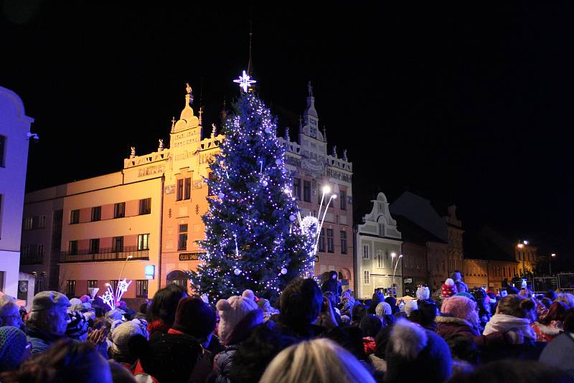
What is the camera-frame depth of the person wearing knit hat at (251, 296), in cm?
1093.0
